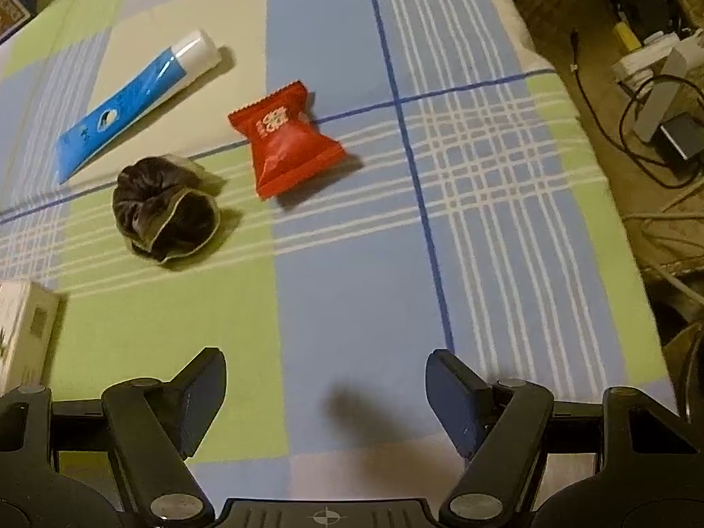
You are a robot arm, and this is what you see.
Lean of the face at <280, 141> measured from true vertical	76 degrees
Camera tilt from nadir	25 degrees
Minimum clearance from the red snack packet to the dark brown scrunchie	0.02 m
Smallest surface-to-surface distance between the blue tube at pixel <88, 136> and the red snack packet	0.05 m
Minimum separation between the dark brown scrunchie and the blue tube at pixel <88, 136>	0.06 m
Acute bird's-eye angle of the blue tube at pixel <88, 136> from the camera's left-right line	23 degrees
